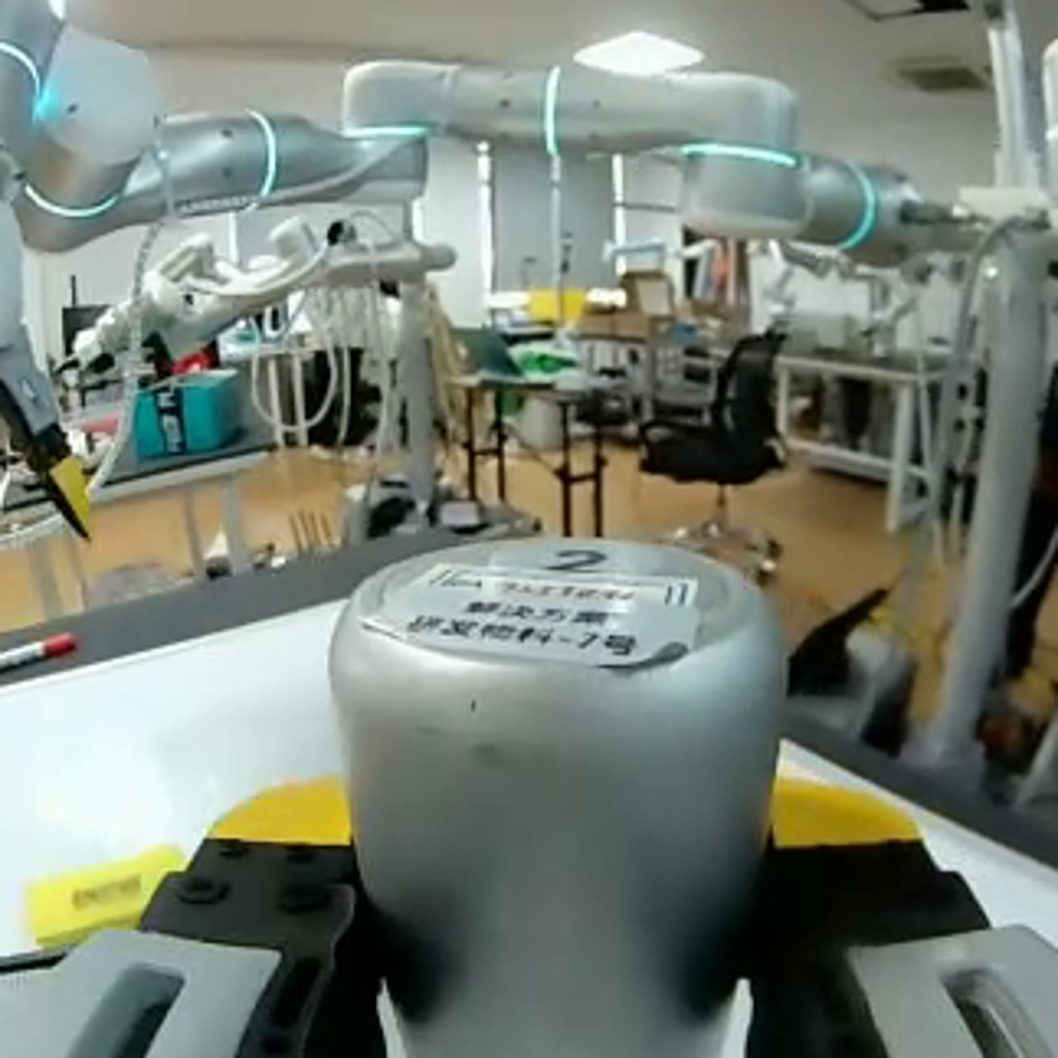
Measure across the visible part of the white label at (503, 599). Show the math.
True span ≈ 3.5 cm
Edges: (393, 591), (696, 615)
Span in pixels = √((696 − 393)² + (615 − 591)²) = 304 px
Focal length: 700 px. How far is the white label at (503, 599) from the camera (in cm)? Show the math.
Depth = focal length × true span / span in pixels = 700 × 3.5 / 304 = 8.1 cm
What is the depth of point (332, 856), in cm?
7.9
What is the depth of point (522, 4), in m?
2.99
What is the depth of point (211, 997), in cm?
4.7
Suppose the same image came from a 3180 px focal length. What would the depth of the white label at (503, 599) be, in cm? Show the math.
Depth = focal length × true span / span in pixels = 3180 × 3.5 / 304 = 36.6 cm
